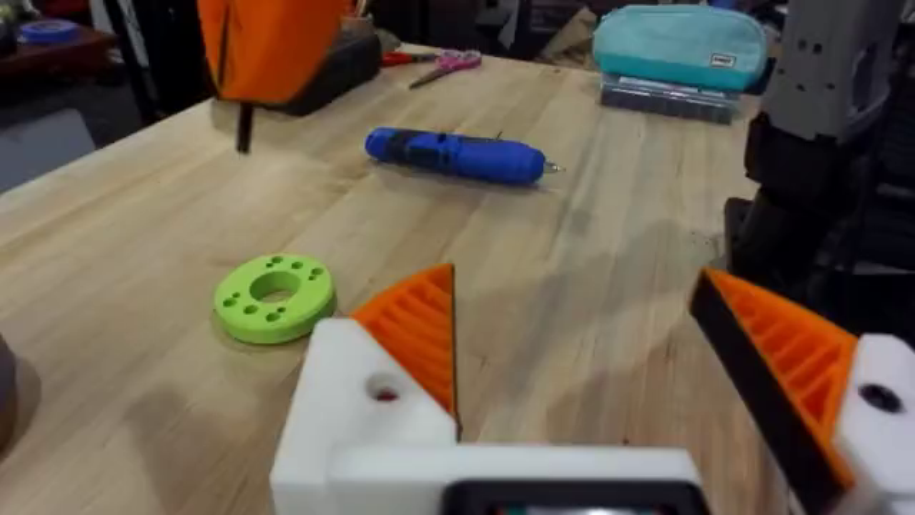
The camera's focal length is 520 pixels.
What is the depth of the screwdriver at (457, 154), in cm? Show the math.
Physical size: about 22.4 cm
Endpoints: (366, 142), (560, 169)
Apparent size = sqrt((560 - 366)^2 + (169 - 142)^2) = 196 px
Distance = focal length * physical size / apparent size = 520 * 22.4 / 196 = 59.4 cm
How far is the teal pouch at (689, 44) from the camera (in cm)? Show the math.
Physical size: about 23.1 cm
Endpoints: (596, 31), (765, 55)
Apparent size = sqrt((765 - 596)^2 + (55 - 31)^2) = 171 px
Distance = focal length * physical size / apparent size = 520 * 23.1 / 171 = 70.2 cm
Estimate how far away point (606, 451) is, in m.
0.10
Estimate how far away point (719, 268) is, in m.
0.47
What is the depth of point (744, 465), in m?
0.31
